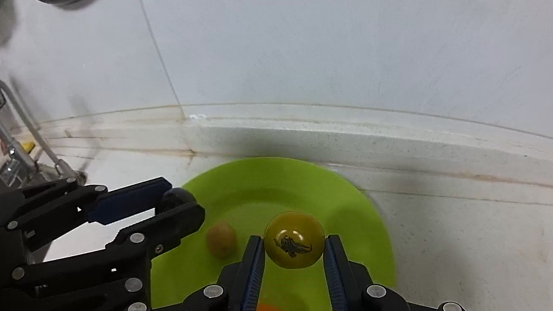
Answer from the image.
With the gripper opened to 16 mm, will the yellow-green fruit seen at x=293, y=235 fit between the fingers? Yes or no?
no
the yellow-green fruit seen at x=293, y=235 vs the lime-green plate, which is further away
lime-green plate
